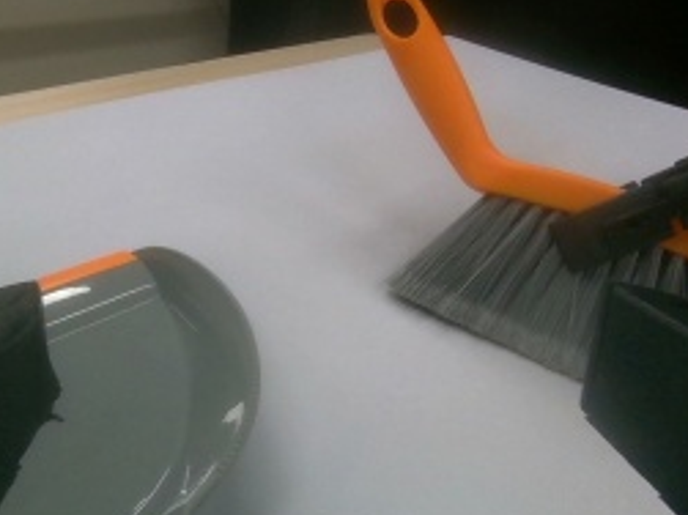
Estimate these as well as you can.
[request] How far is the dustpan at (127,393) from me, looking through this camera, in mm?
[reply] 207
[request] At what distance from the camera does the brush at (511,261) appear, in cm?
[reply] 27.9
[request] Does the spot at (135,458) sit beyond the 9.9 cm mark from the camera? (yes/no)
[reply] Yes.
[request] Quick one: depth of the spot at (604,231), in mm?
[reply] 251
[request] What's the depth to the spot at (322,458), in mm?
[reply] 203
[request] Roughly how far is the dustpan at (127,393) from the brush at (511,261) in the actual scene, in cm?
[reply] 17.5
